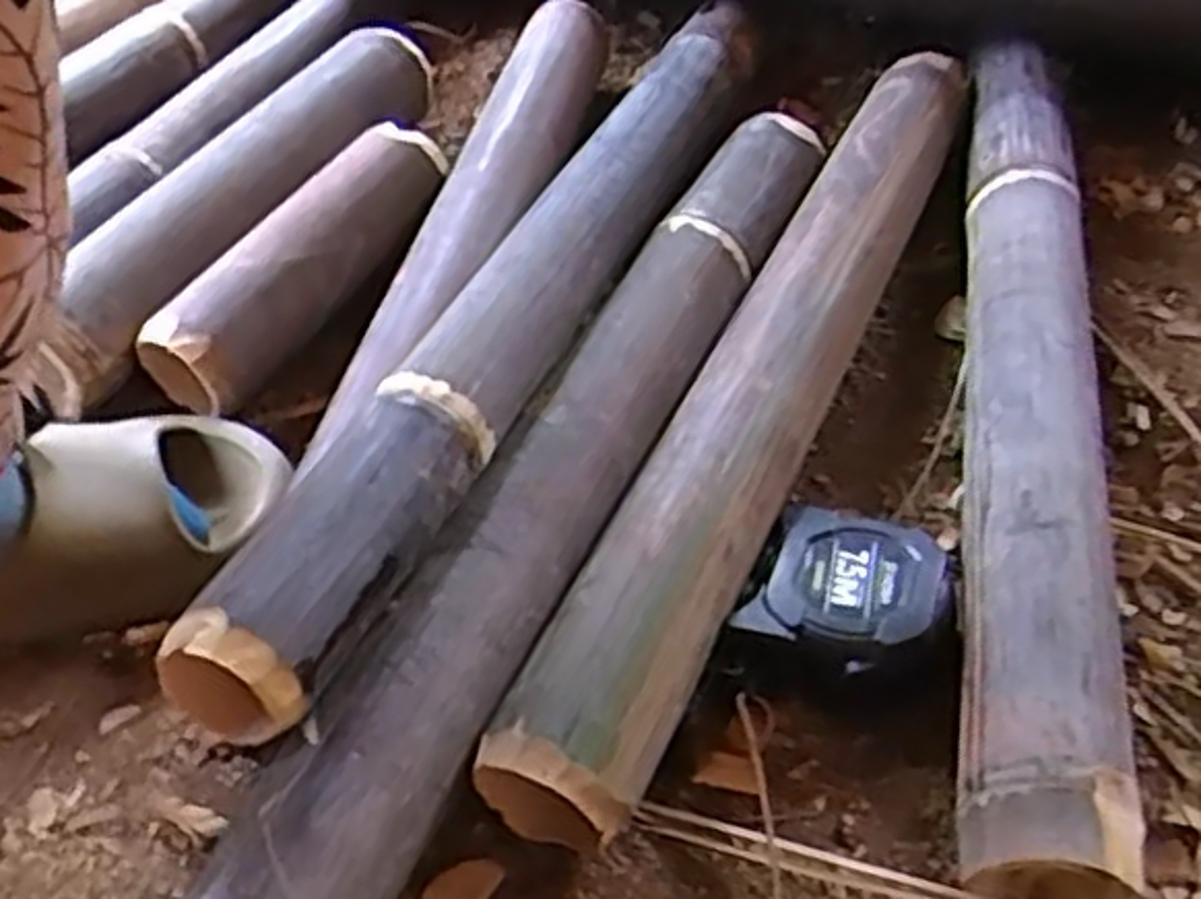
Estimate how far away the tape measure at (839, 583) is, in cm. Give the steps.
Opposite edges: (730, 624), (948, 558)
Actual span ≈ 9.5 cm
Span in pixels = √((948 − 730)² + (624 − 558)²) = 228 px
Focal length ≈ 1230 px
Depth = focal length × actual span ÷ span in pixels = 1230 × 9.5 ÷ 228 = 51.2 cm
